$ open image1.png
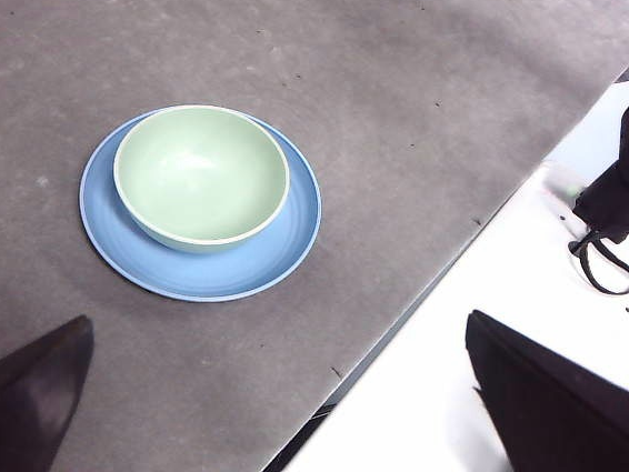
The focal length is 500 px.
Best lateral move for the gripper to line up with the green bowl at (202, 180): left.
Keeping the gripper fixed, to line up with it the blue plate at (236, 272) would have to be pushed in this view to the right.
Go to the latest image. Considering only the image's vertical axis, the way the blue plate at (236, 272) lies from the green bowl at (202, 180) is down.
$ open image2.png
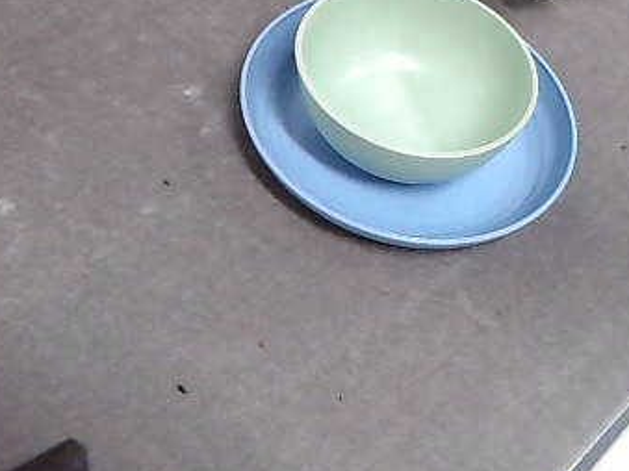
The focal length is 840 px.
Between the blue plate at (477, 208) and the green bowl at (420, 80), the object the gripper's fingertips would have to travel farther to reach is the green bowl.
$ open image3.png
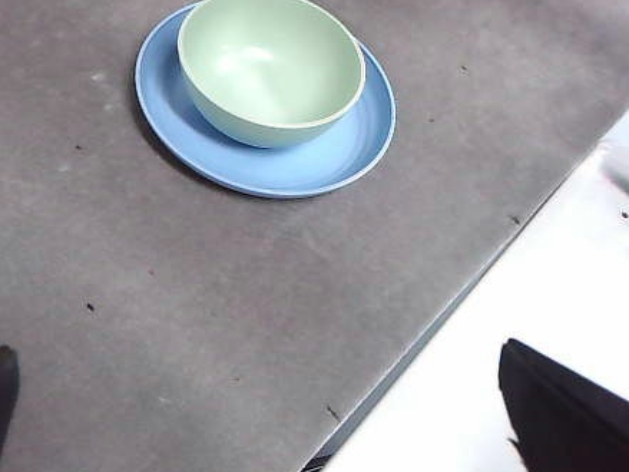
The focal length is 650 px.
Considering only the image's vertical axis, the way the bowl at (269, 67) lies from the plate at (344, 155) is up.
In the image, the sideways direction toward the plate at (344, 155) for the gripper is right.
